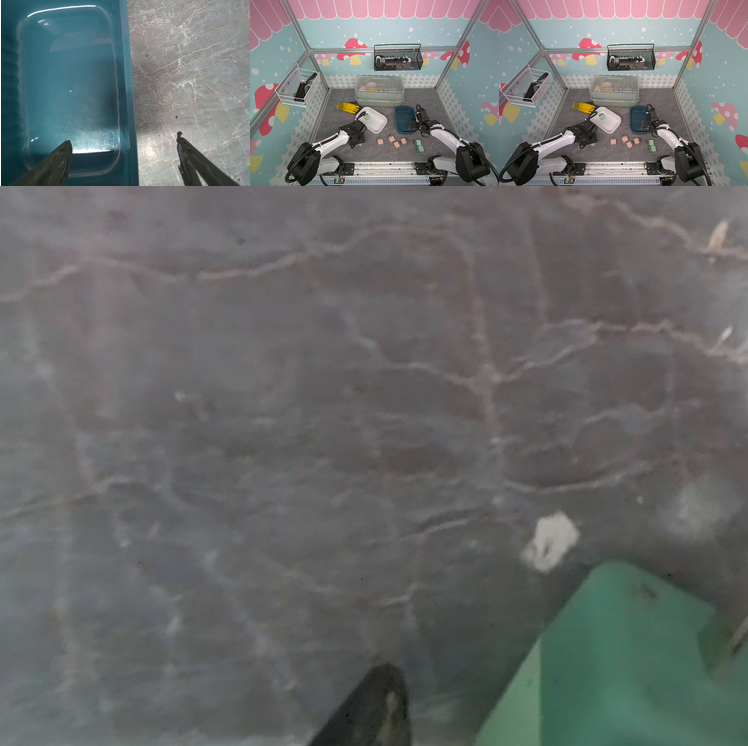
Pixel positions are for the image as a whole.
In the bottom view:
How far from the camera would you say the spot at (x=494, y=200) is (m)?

0.078 m or so.

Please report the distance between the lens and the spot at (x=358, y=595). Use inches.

Estimated at 4.1 in.

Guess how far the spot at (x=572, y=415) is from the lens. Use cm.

The depth is 8.8 cm.

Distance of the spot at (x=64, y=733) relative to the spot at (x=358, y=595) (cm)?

It's about 4.1 cm.

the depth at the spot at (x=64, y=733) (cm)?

It's about 12.0 cm away.

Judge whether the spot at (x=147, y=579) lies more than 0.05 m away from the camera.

Yep

